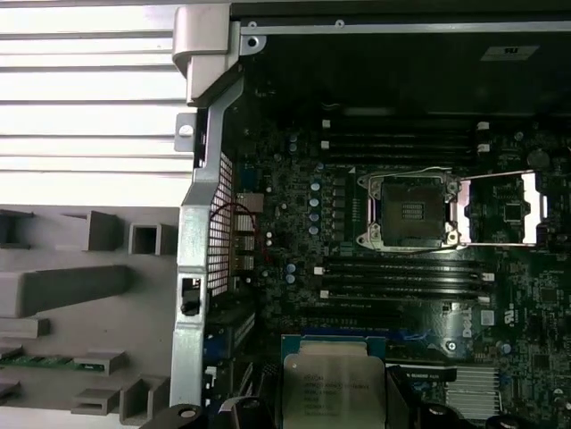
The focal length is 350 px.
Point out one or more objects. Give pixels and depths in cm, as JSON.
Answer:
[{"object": "cpu", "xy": [332, 389], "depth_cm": 13.8}]

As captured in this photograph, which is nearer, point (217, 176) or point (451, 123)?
point (217, 176)

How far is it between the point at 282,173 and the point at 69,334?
0.27 meters

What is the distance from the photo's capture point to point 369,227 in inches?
12.90

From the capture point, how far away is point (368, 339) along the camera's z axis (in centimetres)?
15.6

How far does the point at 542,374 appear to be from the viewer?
0.31 m

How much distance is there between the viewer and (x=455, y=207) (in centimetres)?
31.9

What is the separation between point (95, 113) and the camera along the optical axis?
0.38 meters

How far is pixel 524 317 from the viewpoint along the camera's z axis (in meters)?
0.31

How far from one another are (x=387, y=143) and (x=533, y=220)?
136 millimetres

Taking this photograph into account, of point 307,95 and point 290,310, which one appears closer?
point 307,95

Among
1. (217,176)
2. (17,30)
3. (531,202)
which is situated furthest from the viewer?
(17,30)

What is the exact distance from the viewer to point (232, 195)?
307mm

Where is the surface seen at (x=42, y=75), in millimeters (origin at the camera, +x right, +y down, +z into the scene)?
(-275, -162, 394)

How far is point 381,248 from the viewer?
32.7cm

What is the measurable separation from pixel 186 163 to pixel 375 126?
0.20 m

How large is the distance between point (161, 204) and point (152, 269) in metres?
0.07

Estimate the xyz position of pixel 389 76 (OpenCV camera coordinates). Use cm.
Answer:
(7.6, -10.4, 25.7)
